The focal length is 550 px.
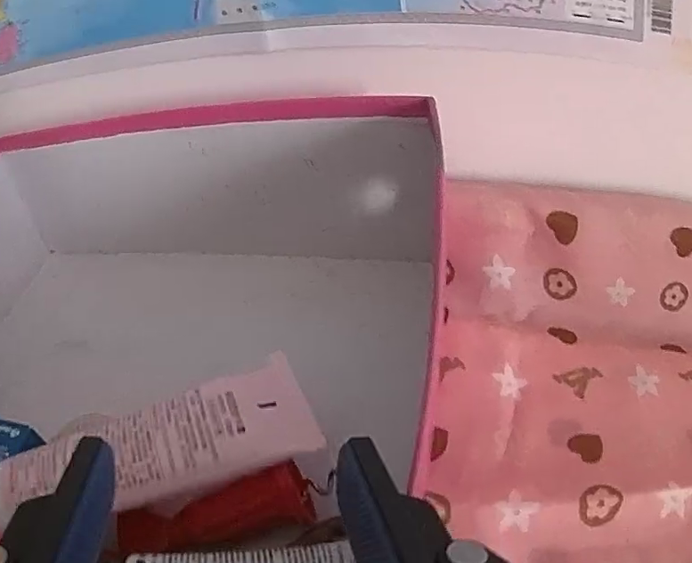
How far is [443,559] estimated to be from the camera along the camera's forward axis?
7.7 centimetres

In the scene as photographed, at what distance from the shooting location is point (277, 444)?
0.192 meters

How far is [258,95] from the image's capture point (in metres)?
0.312

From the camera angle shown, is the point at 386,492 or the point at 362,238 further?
the point at 362,238

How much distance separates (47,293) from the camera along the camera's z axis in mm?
341

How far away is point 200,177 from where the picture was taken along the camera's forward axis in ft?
1.027

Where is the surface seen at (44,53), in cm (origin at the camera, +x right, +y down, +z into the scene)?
(-19.8, -16.2, 31.2)

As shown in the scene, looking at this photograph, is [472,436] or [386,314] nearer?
[472,436]

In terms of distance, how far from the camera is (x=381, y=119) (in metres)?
0.271

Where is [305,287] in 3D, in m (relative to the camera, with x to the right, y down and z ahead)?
(-0.024, 0.003, 0.322)

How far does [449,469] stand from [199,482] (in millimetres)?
109

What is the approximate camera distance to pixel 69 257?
0.370 meters

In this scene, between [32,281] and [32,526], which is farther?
[32,281]

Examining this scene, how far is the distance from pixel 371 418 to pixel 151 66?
0.245m

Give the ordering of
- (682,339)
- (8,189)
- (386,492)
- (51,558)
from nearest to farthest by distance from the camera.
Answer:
1. (51,558)
2. (386,492)
3. (682,339)
4. (8,189)

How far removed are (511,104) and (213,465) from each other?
237 mm

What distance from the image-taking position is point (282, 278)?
330mm

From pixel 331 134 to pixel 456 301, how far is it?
115 millimetres

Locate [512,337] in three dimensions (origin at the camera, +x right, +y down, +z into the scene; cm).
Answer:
(9.1, 2.9, 28.8)

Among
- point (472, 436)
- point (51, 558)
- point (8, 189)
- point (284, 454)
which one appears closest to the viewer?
point (51, 558)

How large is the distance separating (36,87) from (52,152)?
0.220 ft

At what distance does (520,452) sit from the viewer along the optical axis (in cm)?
23.4

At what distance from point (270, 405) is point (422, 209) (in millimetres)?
148
